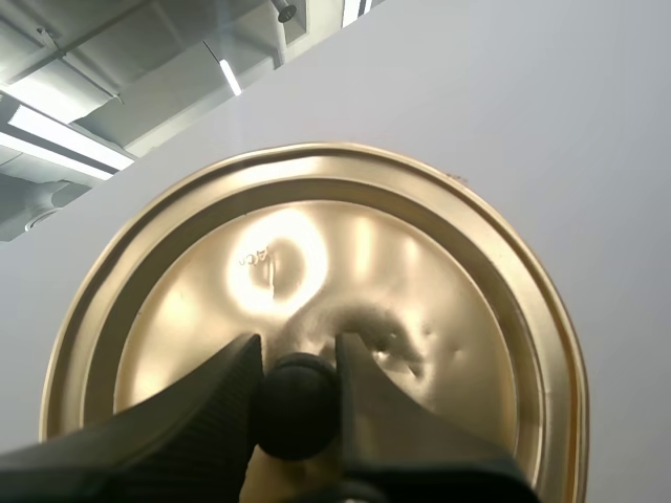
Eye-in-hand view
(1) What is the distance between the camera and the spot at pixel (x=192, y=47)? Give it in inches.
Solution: 36.2 inches
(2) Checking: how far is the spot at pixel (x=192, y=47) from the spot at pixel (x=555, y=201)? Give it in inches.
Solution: 36.6 inches
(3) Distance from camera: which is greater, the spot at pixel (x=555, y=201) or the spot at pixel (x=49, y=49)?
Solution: the spot at pixel (x=49, y=49)
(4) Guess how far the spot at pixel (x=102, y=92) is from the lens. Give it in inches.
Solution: 36.2 inches
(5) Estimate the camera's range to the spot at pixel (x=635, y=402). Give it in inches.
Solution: 8.6 inches
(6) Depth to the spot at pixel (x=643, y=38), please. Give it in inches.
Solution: 10.5 inches
